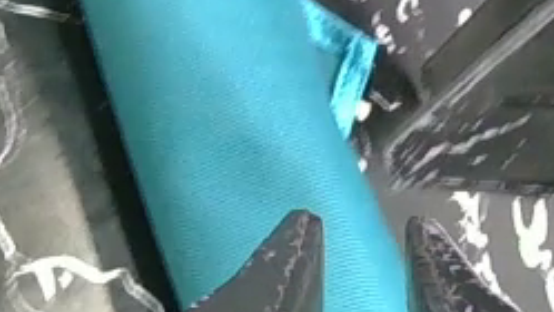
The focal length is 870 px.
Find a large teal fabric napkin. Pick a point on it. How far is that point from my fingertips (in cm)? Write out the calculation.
Where the fingertips would meet: at (370, 239), depth ≈ 14.9 cm
Large teal fabric napkin: at (192, 1), depth ≈ 20.6 cm
Forward = object depth - fingertip depth = 20.6 - 14.9 = 5.7 cm
Right of the fingertips ≈ -4.3 cm
Down from the fingertips ≈ -4.9 cm
Distance = sqrt(forward^2 + right^2 + down^2) = sqrt(5.7^2 + (-4.3)^2 + (-4.9)^2) = 8.7 cm
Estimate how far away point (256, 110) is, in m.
0.209
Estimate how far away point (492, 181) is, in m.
0.212
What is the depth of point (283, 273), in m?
0.113
